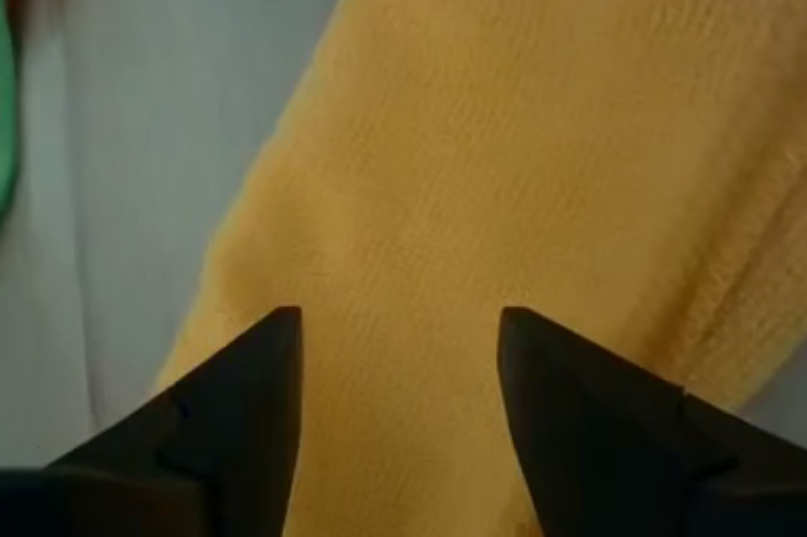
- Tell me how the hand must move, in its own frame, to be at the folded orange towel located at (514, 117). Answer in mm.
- 19mm right, 32mm up, 25mm forward
